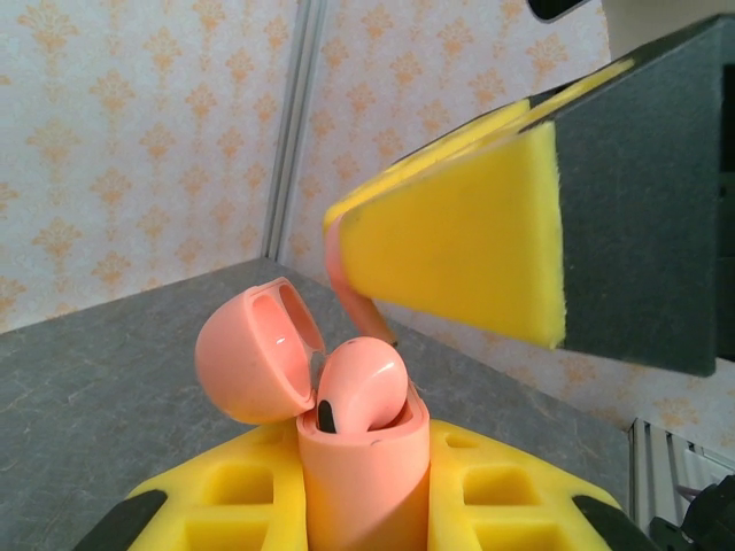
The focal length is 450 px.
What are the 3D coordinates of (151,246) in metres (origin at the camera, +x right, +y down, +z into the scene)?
(-0.334, -0.048, 0.711)

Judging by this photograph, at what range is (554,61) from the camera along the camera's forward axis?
0.637 m

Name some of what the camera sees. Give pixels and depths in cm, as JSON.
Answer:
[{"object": "coral charging case", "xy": [362, 471], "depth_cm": 6.3}]

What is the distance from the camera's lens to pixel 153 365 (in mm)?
547

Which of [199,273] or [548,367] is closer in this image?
[548,367]

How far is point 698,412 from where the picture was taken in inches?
25.44

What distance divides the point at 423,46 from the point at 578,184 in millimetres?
746

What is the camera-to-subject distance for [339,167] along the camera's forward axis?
848mm

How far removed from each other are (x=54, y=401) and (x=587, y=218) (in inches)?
21.54

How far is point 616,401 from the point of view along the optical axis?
2.292 ft

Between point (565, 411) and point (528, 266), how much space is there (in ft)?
2.243

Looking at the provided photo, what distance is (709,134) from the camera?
70mm

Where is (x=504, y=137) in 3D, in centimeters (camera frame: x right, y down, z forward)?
(2.4, -2.3, 7.5)

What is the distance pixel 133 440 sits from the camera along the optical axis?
1.451 ft

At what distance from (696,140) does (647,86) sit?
12mm

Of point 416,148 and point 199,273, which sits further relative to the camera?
point 199,273

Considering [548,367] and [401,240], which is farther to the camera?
[548,367]

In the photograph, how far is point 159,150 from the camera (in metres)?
0.661
